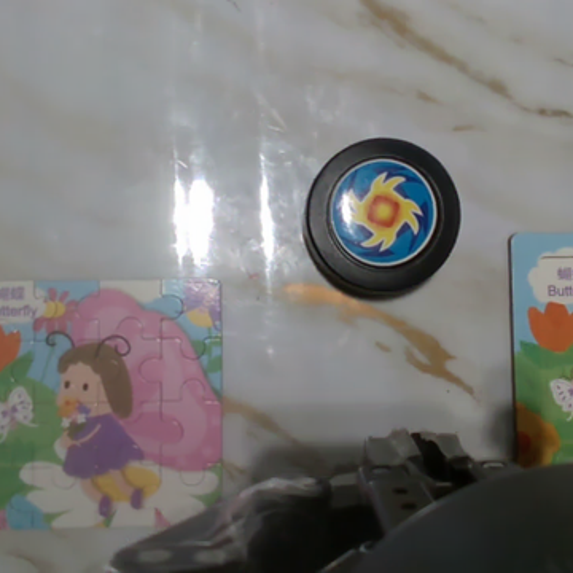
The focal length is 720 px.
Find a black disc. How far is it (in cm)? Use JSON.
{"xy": [384, 204], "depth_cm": 33.5}
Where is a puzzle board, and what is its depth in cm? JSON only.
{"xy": [97, 350], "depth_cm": 35.6}
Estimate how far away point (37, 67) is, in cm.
36.3
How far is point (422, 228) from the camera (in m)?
0.335
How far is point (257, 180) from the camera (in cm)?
36.5
